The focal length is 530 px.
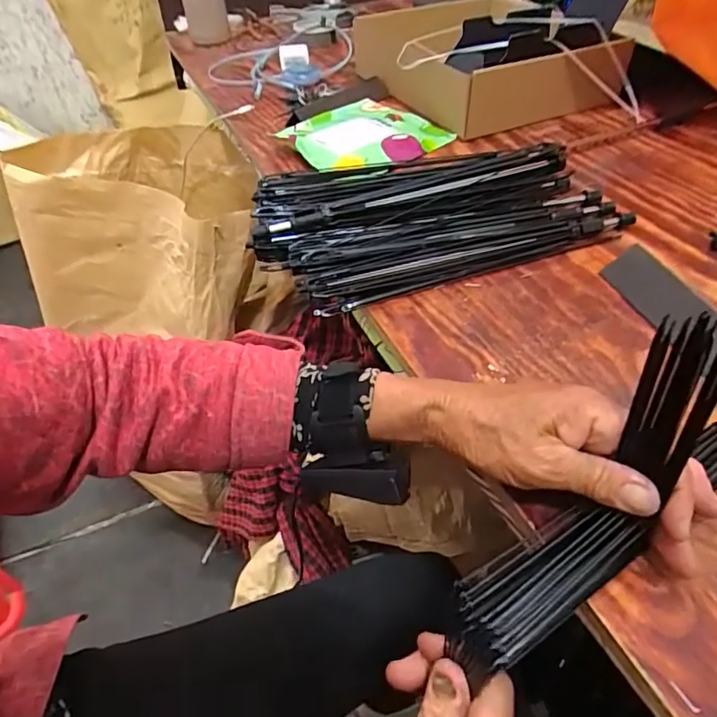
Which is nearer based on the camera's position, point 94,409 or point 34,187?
point 94,409

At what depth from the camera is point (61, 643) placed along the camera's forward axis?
0.404 metres

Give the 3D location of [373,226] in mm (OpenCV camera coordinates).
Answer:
(14, -125, 497)

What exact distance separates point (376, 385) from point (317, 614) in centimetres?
27.6

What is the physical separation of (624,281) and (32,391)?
1.521ft

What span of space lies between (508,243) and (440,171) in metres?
0.108

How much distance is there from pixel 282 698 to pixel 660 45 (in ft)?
3.000

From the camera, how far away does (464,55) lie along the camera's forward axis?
0.726 m

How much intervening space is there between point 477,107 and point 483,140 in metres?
0.041

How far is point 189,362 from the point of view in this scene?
32.0cm

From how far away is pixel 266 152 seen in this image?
719 mm

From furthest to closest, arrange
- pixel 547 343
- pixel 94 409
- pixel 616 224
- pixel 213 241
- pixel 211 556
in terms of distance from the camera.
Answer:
pixel 211 556
pixel 213 241
pixel 616 224
pixel 547 343
pixel 94 409

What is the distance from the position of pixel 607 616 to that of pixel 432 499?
0.438 meters

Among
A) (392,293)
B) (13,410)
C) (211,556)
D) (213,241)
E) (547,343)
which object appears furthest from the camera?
(211,556)

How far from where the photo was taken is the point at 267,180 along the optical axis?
0.535 meters

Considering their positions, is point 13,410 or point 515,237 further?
point 515,237

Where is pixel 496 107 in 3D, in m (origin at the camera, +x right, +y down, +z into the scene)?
(0.187, -0.340, 0.710)

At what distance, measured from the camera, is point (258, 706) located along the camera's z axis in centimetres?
43.9

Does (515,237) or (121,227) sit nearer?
(515,237)

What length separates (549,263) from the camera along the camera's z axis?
1.626ft

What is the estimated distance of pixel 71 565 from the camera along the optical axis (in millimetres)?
1129

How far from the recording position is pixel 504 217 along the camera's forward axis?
0.517m

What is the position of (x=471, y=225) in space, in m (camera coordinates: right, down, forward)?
(0.109, -0.128, 0.507)
